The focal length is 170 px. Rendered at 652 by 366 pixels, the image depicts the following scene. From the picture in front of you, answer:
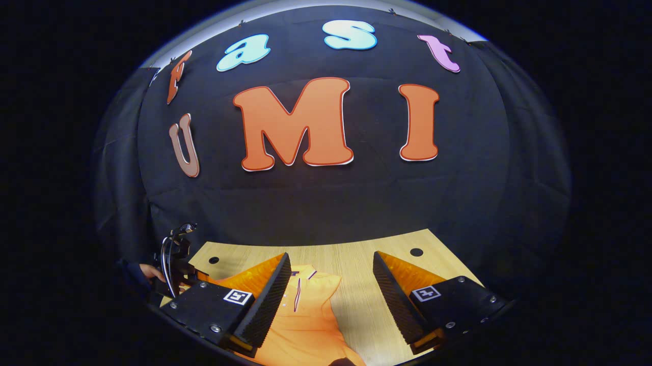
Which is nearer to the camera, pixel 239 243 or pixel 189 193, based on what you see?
pixel 189 193

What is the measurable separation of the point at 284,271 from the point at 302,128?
401 millimetres

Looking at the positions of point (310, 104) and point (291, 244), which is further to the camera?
point (291, 244)

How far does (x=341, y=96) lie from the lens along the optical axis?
0.38 metres

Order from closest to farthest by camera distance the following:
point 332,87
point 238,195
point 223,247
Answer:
point 332,87 → point 238,195 → point 223,247

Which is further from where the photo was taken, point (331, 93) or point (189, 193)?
point (189, 193)

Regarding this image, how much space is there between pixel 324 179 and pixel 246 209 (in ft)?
1.03

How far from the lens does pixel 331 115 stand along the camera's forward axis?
1.335 ft

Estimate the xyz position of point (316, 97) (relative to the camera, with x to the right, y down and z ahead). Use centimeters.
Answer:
(-2.8, -27.9, 38.2)

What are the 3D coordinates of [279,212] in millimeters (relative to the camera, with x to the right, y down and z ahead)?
(-164, 97, 551)

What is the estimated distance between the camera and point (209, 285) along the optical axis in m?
0.07

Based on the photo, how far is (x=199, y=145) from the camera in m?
0.42

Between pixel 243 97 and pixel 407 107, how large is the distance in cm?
49.3

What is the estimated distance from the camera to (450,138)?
435 millimetres

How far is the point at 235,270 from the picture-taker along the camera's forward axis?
0.46m

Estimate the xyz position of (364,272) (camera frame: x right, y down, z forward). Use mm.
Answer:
(125, 316, 460)

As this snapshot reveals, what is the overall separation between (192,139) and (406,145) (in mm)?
730

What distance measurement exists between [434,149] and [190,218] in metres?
1.05

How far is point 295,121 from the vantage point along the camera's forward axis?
410 millimetres

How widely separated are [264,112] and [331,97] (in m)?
0.19

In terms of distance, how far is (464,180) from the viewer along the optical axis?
0.51 meters

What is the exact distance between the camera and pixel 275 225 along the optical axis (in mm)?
581

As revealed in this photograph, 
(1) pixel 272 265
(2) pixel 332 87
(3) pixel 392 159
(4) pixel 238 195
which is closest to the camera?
(1) pixel 272 265
